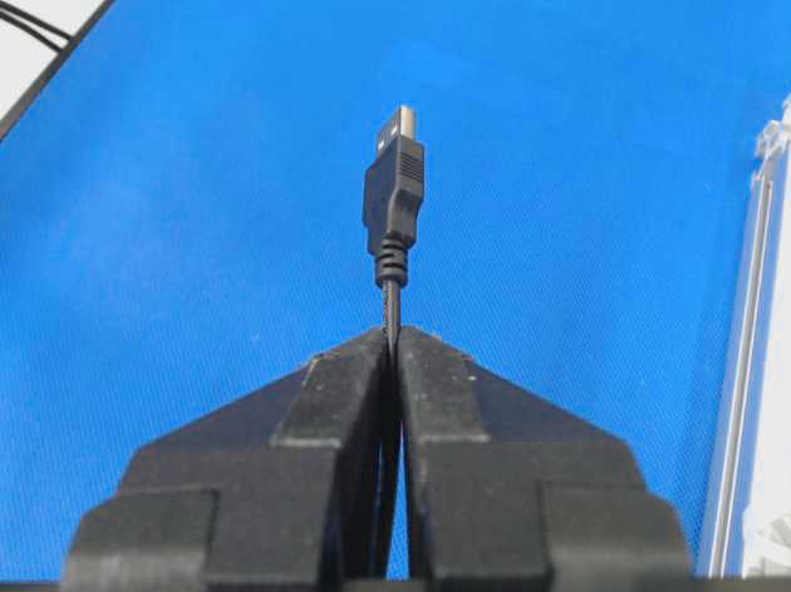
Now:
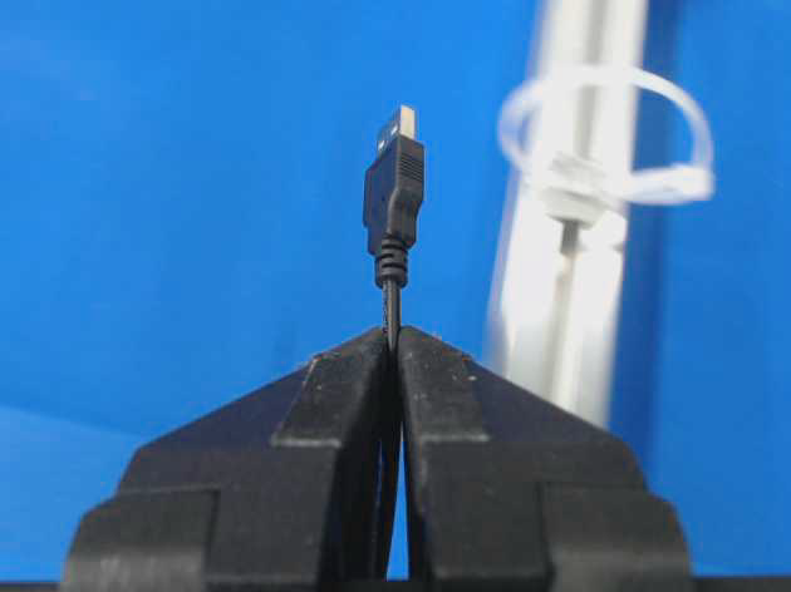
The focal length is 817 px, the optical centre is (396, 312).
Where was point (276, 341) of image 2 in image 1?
out of view
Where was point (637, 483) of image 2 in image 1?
on the gripper
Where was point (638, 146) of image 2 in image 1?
out of view
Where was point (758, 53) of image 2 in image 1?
out of view
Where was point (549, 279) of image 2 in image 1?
out of view
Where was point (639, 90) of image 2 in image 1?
out of view
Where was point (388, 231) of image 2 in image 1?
moved
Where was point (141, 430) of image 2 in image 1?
out of view
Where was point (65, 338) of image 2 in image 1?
out of view
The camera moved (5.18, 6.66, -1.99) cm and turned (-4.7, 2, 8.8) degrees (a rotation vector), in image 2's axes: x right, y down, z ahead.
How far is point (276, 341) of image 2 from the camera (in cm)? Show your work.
In image 1: out of view, so can't triangulate
Estimated depth ≈ 23.7 cm
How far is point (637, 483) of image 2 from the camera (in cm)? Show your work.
In image 1: it moves with the camera, so can't triangulate
Estimated depth ≈ 8.3 cm
